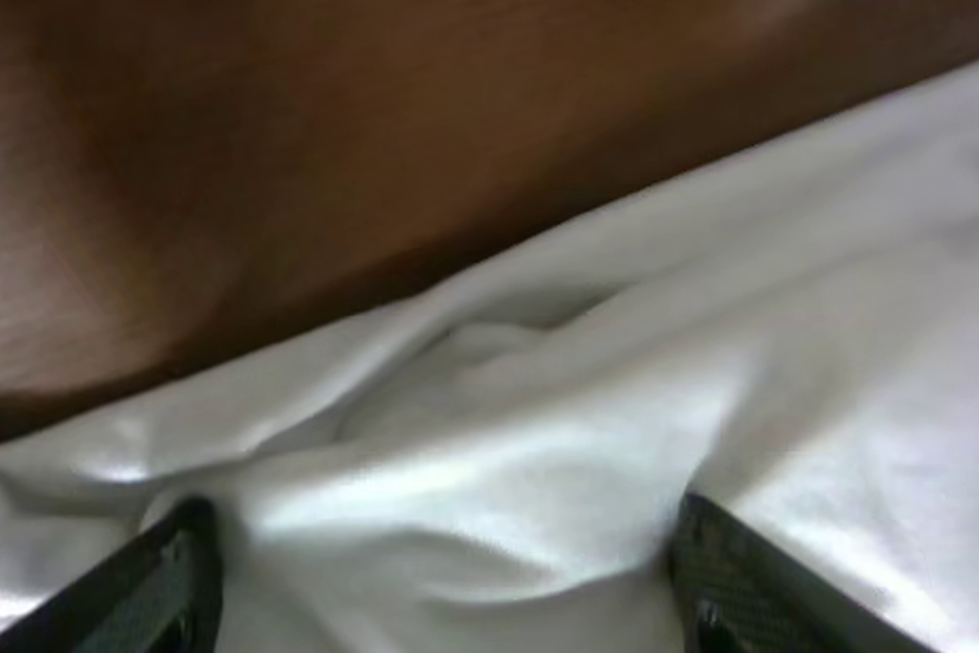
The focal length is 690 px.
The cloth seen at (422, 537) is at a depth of 9.9 cm.
